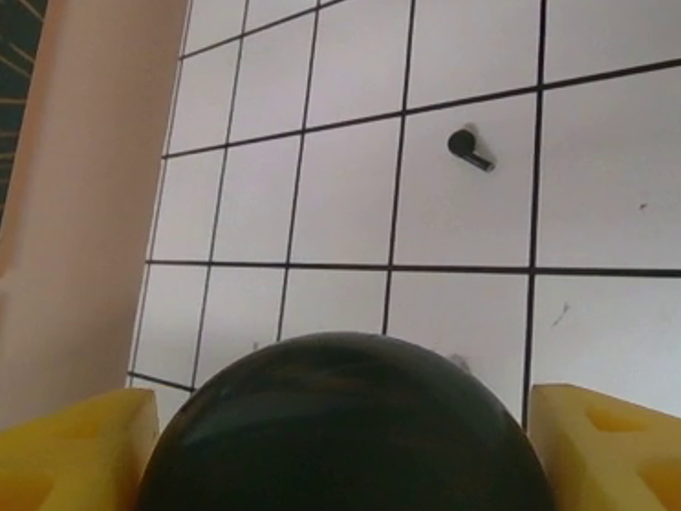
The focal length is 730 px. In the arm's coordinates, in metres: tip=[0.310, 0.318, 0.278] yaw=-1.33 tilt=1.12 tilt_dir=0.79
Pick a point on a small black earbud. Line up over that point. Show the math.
Small black earbud: at (462, 143)
Spot straight below the gripper: (345, 428)
Error right in the picture: about -0.158 m, after correcting for the viewing angle (in raw pixels, the point is right of the landing spot)
Error up in the picture: about 0.171 m
Picture right, in the arm's axes = (cos(yaw), sin(yaw)) = (cos(-1.33), sin(-1.33)) = (0.238, -0.971)
Picture up, in the arm's axes = (-sin(yaw), cos(yaw)) = (0.971, 0.238)
Move = error right * picture right + error up * picture up = -0.158 * (0.238, -0.971) + 0.171 * (0.971, 0.238) = (0.128, 0.194) m
Goal = tip + move = (0.310, 0.318) + (0.128, 0.194) = (0.438, 0.512) m
Length of the move = sqrt(0.128^2 + 0.194^2) = 0.232 m
Lined up before the move (within 0.02 m)? 0.232 >= 0.02, so no
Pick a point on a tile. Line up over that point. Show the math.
Tile: at (636, 149)
Spot straight below the gripper: (345, 428)
Error right in the picture: about -0.064 m, after correcting for the viewing angle (in raw pixels, the point is right of the landing spot)
Error up in the picture: about 0.137 m
Picture right, in the arm's axes = (cos(yaw), sin(yaw)) = (cos(-1.33), sin(-1.33)) = (0.238, -0.971)
Picture up, in the arm's axes = (-sin(yaw), cos(yaw)) = (0.971, 0.238)
Move = error right * picture right + error up * picture up = -0.064 * (0.238, -0.971) + 0.137 * (0.971, 0.238) = (0.118, 0.095) m
Goal = tip + move = (0.310, 0.318) + (0.118, 0.095) = (0.428, 0.413) m
Length of the move = sqrt(0.118^2 + 0.095^2) = 0.151 m
Lined up before the move (within 0.02 m)? 0.151 >= 0.02, so no
